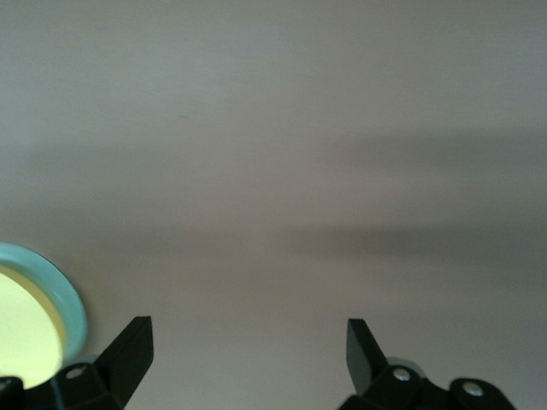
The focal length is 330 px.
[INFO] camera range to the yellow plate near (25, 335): 37.2 centimetres
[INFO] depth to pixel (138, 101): 32.6 centimetres
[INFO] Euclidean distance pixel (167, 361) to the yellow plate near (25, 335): 16.2 centimetres
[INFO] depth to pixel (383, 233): 32.7 centimetres
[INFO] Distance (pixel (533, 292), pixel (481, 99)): 19.7 centimetres
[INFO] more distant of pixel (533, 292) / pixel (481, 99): Pixel (533, 292)
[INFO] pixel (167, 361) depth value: 42.0 centimetres
